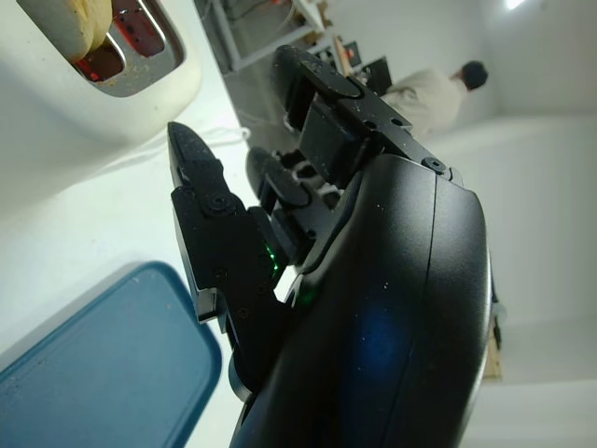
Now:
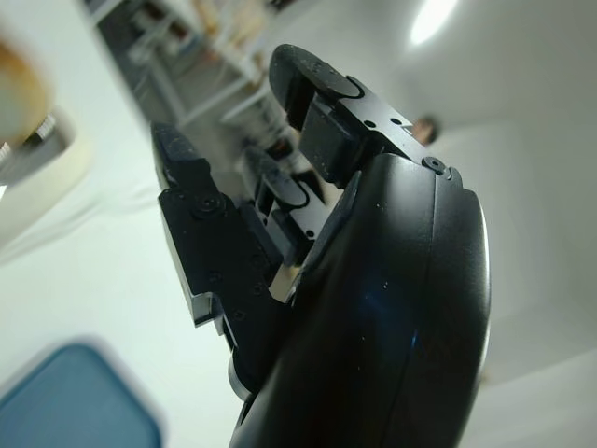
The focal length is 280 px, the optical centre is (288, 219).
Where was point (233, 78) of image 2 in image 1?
[299, 23]
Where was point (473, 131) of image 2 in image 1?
[554, 118]
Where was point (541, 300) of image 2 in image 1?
[580, 312]
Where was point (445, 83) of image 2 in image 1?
[534, 58]
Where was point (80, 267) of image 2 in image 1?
[160, 193]
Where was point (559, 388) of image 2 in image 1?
[573, 402]
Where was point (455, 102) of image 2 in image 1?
[541, 81]
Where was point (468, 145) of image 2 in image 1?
[544, 133]
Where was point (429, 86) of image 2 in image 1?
[514, 58]
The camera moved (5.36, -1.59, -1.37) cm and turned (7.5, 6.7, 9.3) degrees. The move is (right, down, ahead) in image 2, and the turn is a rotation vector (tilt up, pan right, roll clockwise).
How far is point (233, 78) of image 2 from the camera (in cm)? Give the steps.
In image 1: (299, 23)
Lens distortion: small
Without the rotation = (299, 23) rotated by (-7.5, -6.7, -9.3) degrees = (240, 75)
Disparity in x = 240 - 233 = 7 px, too small to triangulate
Estimated depth ~ 277.2 cm
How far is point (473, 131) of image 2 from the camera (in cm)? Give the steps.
In image 1: (554, 118)
Lens distortion: small
Without the rotation = (554, 118) rotated by (-7.5, -6.7, -9.3) degrees = (475, 131)
Disparity in x = 475 - 473 = 2 px, too small to triangulate
Estimated depth ~ 350.2 cm
